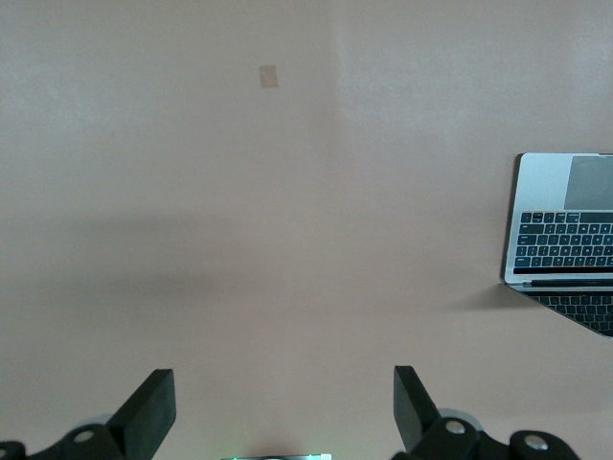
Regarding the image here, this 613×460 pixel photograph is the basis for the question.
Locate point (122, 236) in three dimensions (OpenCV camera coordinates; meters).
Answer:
(-0.279, 0.003, 0.550)

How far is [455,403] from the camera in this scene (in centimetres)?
65.7

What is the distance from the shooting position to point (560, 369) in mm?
656

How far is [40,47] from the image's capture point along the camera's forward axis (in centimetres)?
48.7

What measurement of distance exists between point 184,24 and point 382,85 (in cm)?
28.2

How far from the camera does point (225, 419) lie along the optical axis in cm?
63.3

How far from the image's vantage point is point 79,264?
0.555 m

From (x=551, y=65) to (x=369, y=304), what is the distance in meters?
0.445

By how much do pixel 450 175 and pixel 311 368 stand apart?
38.2 centimetres

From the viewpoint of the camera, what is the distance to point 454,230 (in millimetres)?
583

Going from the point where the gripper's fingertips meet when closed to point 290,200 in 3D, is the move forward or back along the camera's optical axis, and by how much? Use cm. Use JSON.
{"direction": "forward", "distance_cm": 39.0}

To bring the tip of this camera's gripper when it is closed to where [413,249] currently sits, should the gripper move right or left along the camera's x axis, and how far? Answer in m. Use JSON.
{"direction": "right", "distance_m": 0.174}

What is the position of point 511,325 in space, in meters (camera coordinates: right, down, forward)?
(0.346, 0.156, 0.629)

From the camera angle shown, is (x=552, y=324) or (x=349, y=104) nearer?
(x=349, y=104)

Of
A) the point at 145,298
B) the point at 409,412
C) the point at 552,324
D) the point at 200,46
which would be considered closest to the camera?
the point at 409,412

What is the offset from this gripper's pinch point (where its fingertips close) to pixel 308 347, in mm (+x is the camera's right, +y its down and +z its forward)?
(9, 124, 447)

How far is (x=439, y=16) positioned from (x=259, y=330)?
0.533m

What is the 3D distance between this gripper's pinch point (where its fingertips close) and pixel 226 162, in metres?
0.421

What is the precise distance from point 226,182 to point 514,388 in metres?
0.613

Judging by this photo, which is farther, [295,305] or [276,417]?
[276,417]

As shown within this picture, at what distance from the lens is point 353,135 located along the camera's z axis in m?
0.539

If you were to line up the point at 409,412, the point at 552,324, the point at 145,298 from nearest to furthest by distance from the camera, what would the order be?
the point at 409,412, the point at 145,298, the point at 552,324

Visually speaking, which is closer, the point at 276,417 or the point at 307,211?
the point at 307,211

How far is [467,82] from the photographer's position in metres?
0.533

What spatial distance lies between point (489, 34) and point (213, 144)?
42.1 centimetres

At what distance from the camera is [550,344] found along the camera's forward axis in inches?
25.31

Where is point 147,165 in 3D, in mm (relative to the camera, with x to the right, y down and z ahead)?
(-233, -99, 529)
